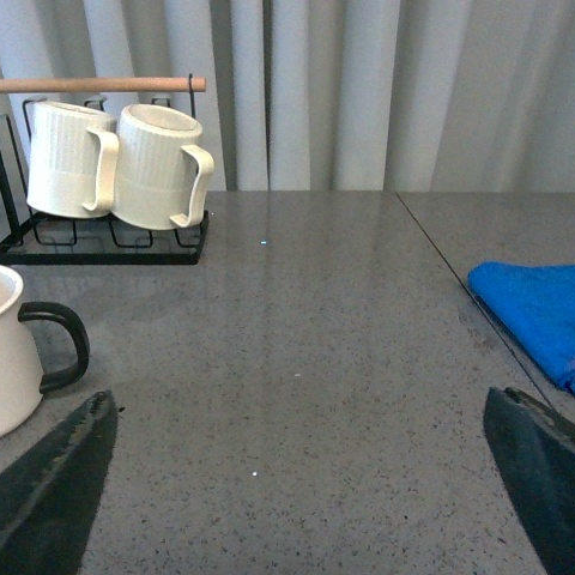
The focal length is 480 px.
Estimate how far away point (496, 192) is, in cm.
71.2
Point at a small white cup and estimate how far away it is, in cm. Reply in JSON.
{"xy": [74, 143], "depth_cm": 43.3}
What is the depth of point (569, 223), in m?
0.606
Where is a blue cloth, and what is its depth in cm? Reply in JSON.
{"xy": [567, 312], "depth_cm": 38.8}
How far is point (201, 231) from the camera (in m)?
0.564
